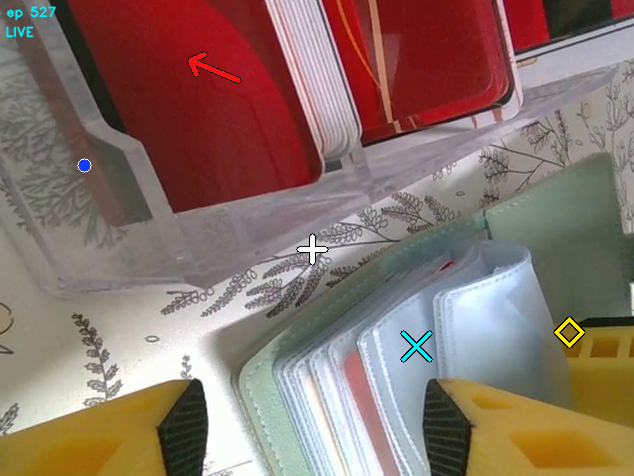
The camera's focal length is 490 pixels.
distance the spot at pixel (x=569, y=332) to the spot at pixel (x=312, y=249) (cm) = 9.9
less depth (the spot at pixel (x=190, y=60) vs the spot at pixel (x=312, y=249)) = spot at pixel (x=190, y=60)
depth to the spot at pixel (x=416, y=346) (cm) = 13.9
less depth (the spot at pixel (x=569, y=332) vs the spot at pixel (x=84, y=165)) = spot at pixel (x=84, y=165)
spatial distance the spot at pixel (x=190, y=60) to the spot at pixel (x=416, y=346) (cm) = 10.1
